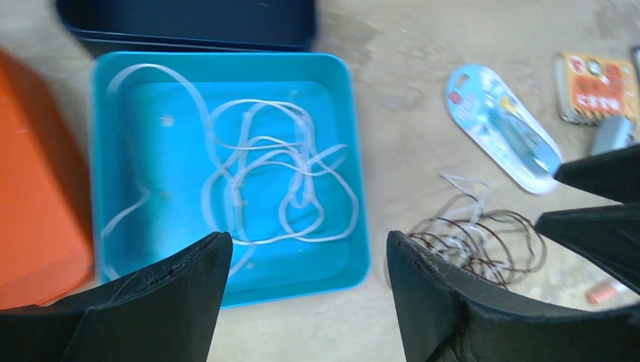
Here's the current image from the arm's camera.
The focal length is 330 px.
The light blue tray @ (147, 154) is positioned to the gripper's left.
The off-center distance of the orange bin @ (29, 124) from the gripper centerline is 0.180 m left.
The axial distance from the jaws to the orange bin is 0.085 m.
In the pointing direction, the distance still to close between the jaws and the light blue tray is 0.117 m.
